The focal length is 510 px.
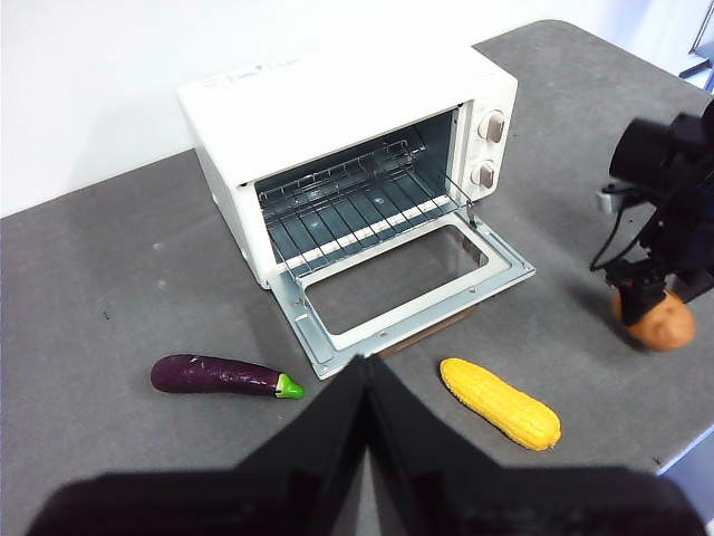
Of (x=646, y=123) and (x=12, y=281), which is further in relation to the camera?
(x=12, y=281)

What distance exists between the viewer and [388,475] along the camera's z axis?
0.300 ft

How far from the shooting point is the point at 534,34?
1057 millimetres

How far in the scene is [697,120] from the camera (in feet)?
1.43

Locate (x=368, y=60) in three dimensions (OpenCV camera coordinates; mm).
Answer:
(4, -256, 626)

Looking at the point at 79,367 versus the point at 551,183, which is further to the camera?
the point at 551,183

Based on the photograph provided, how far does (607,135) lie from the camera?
0.83 m

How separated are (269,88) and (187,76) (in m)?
0.27

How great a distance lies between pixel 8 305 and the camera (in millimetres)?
674

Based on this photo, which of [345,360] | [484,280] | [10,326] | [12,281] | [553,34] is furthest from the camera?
[553,34]

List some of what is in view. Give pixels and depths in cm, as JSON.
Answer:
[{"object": "oven", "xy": [336, 123], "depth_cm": 54.8}, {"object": "potato", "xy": [666, 323], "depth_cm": 53.7}]

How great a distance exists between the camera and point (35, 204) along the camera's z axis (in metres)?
0.80

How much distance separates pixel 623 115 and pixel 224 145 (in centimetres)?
68.6

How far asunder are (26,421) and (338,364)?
1.176 feet

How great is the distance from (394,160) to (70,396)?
0.52 meters

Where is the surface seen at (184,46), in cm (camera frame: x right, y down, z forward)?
(-27.0, -33.2, 75.9)

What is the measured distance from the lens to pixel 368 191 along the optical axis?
28.67 inches

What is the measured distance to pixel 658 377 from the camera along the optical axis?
1.847 ft
